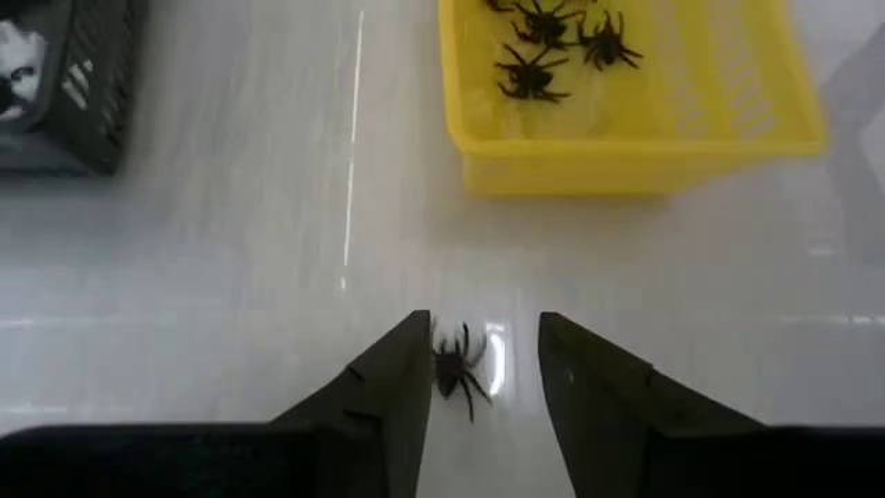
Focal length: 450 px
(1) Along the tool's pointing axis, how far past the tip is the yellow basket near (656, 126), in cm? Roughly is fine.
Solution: Along where the gripper points, the separation between its tips and the yellow basket near (656, 126) is 10cm.
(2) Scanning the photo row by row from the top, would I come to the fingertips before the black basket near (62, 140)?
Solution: No.
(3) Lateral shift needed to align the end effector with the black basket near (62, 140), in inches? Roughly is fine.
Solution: To line the gripper up with the black basket near (62, 140), it needs to move 5in to the left.
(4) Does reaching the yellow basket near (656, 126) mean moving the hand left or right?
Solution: Aligning the TCP with the yellow basket near (656, 126) requires a shift to the right.
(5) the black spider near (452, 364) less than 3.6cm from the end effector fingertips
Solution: No
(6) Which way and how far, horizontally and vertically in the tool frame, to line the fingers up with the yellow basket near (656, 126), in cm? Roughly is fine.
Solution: The in-plane displacement from the gripper axis to the yellow basket near (656, 126) amounts to 8cm to the right and 4cm up.
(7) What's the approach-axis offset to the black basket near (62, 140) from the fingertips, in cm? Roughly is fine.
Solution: In the pointing direction, the distance still to close between the jaws and the black basket near (62, 140) is 4cm.
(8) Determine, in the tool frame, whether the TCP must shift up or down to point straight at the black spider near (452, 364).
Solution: In the end effector's frame, the vertical direction toward the black spider near (452, 364) is down.
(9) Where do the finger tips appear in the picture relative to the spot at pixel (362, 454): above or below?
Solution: The finger tips appear above the spot at pixel (362, 454) in the picture.
